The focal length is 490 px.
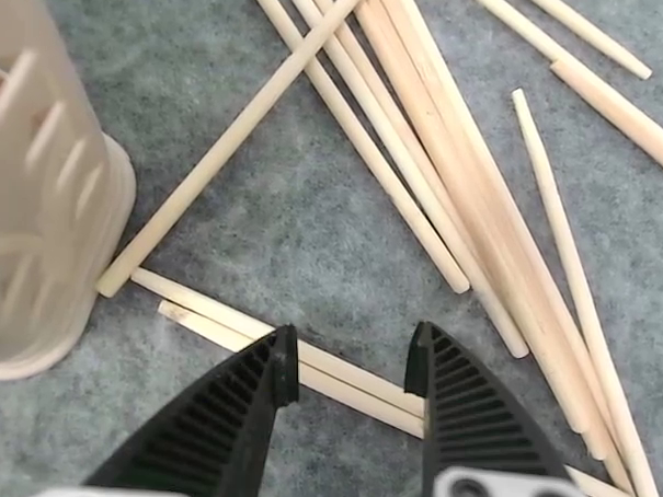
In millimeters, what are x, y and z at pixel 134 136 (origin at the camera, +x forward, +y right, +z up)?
(155, -61, 35)

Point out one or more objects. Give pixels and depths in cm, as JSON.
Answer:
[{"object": "basket", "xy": [29, 204], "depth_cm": 9.4}]

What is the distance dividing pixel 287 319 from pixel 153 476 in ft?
0.246

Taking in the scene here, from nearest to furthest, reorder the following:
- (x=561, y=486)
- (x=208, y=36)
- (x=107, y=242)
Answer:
(x=561, y=486) < (x=107, y=242) < (x=208, y=36)

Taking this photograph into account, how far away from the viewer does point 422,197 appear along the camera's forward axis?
0.164 meters

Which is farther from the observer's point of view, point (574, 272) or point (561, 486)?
point (574, 272)

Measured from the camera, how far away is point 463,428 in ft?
0.297

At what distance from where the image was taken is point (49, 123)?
3.59 inches

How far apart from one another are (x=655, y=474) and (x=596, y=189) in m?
0.101

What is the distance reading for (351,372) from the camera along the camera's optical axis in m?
0.150

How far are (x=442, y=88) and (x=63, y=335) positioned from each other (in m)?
0.143

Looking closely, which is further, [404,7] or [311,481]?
[404,7]

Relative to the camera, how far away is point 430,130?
0.168 meters

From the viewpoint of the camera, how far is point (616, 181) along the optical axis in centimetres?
18.7

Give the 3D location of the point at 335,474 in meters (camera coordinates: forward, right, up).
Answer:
(0.145, 0.001, -0.066)

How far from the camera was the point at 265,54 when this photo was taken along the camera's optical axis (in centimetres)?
16.9

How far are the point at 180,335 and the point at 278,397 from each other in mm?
44

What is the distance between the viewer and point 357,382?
0.149m
